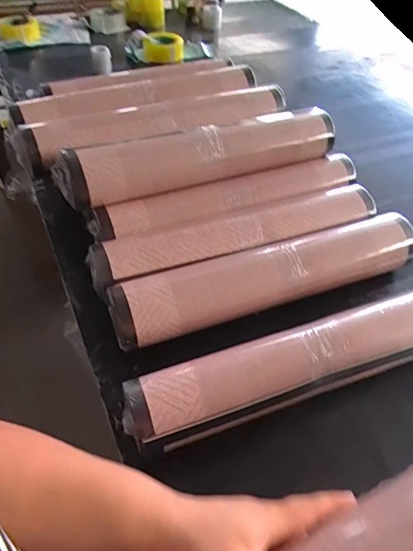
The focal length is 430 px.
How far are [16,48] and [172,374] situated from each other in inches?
52.58

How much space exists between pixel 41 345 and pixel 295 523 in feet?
5.239

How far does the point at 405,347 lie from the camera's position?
1.831ft

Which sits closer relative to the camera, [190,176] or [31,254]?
[190,176]

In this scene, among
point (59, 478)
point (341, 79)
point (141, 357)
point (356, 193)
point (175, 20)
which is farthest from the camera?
point (175, 20)

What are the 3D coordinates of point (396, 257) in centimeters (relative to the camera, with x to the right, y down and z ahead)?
(30.4, -2.9, 69.2)

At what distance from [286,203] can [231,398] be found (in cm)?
38.4

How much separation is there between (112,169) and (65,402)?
4.557 feet

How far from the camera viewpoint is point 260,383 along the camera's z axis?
50.7 centimetres

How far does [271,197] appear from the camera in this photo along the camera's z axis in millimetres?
765

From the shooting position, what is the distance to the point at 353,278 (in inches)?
27.08

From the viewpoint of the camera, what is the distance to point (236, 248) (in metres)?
0.675

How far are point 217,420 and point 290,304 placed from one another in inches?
9.65

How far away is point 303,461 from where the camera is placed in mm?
562

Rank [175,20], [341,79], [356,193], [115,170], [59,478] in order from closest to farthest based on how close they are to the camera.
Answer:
[59,478] < [115,170] < [356,193] < [341,79] < [175,20]

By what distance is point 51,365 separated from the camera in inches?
69.69

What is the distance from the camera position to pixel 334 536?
32.4 cm

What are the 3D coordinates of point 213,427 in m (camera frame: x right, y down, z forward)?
(0.008, 0.173, 0.490)

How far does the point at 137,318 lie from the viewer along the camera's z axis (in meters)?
0.569

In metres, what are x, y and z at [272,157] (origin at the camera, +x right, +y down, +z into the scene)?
(0.119, -0.213, 0.778)

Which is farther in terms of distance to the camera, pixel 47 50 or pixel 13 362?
pixel 13 362

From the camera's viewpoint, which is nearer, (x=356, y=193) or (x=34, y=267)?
(x=356, y=193)

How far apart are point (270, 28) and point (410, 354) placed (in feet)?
4.666
